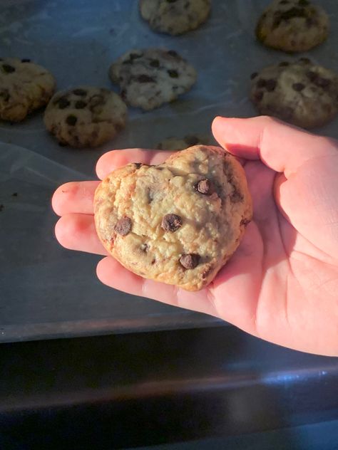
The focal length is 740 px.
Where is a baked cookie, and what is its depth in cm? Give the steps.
Pixel: (175, 215)
Edges: (100, 236), (249, 195)
Size in pixels = √((249 - 100)² + (236 - 195)²) = 155 px
Real size ≈ 7.4 cm
Distance = focal length × real size / size in pixels = 740 × 7.4 / 155 = 35.3 cm
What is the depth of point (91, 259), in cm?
46.3
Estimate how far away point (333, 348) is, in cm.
36.8
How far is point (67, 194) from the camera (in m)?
0.407
